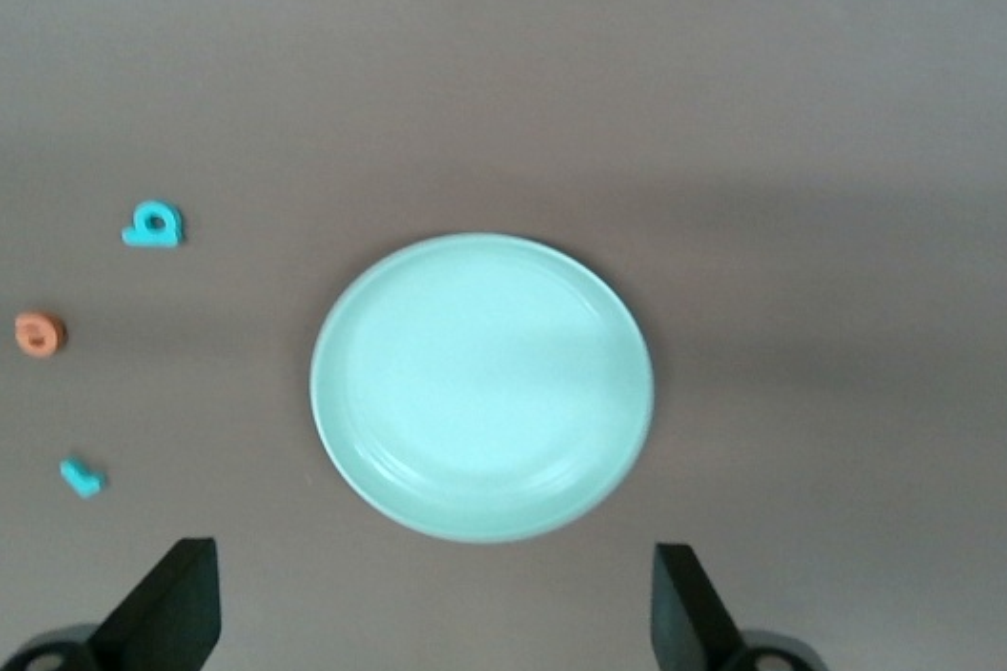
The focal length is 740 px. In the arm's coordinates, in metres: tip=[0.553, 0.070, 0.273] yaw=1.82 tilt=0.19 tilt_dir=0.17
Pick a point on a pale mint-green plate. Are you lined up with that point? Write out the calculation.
Pale mint-green plate: at (483, 391)
Where the gripper would land: (473, 253)
Gap right in the image ≈ 0.004 m
Gap up in the image ≈ -0.091 m
Image right, in the arm's axes = (cos(yaw), sin(yaw)) = (cos(1.82), sin(1.82)) = (-0.247, 0.969)
Image up, in the arm's axes = (-sin(yaw), cos(yaw)) = (-0.969, -0.247)
Move = gap right · image right + gap up · image up = 0.004 · (-0.247, 0.969) + (-0.091) · (-0.969, -0.247) = (0.087, 0.026) m
Target = tip + move = (0.553, 0.070) + (0.087, 0.026) = (0.640, 0.096) m
Distance to move = √(0.087² + 0.026²) = 0.091 m
Lined up (within 0.02 m)? 0.091 ≥ 0.02, so no
